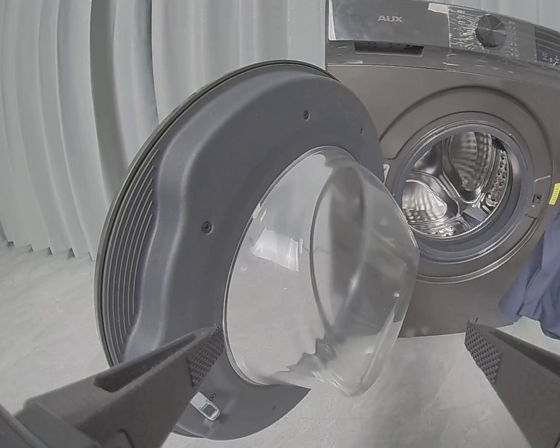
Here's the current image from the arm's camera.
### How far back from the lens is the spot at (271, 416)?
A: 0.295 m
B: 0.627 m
A: 0.295 m

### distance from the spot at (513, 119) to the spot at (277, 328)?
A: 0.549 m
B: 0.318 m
A: 0.549 m

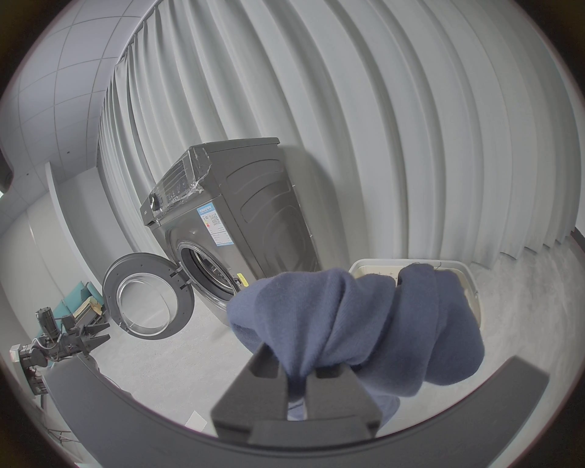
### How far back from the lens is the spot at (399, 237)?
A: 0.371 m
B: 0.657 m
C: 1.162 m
B: 0.657 m

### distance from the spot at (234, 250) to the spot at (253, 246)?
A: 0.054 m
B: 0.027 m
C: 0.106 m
A: 0.054 m

